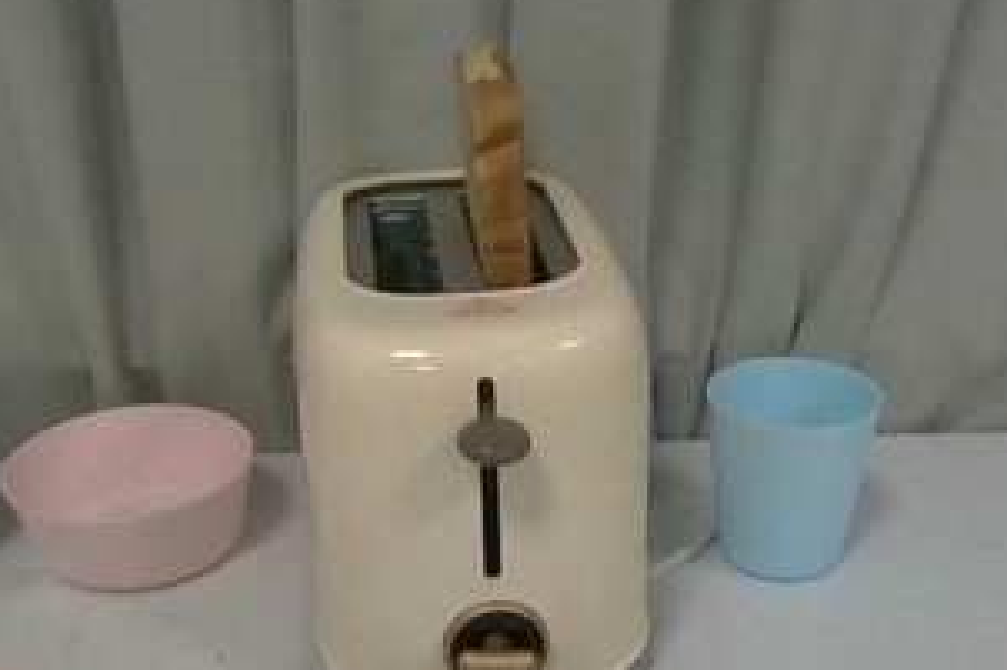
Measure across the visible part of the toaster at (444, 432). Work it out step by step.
True span ≈ 12.6 cm
Edges: (303, 435), (649, 428)
Span in the image = √((649 − 303)² + (435 − 428)²) = 346 px
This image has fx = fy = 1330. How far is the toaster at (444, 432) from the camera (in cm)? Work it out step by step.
Depth = focal length × true span / span in the image = 1330 × 12.6 / 346 = 48.4 cm
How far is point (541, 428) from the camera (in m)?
0.464
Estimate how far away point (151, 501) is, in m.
0.683
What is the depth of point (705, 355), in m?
0.694
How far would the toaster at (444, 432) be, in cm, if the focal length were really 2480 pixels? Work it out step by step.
Depth = focal length × true span / span in the image = 2480 × 12.6 / 346 = 90.3 cm
